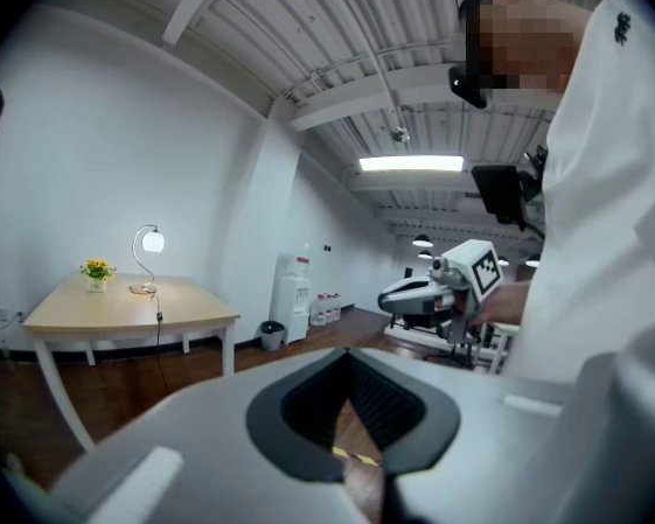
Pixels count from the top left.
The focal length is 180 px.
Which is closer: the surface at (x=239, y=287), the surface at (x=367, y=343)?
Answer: The surface at (x=239, y=287), it seems.
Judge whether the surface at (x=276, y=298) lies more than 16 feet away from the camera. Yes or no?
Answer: No
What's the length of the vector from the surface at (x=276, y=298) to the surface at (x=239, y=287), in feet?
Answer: Looks like 2.1 feet.
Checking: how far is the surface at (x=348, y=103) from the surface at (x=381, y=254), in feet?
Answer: Approximately 14.5 feet.
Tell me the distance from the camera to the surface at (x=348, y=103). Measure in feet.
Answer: 4.6 feet from the camera.
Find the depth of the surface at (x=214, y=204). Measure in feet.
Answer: It's roughly 4.9 feet from the lens.
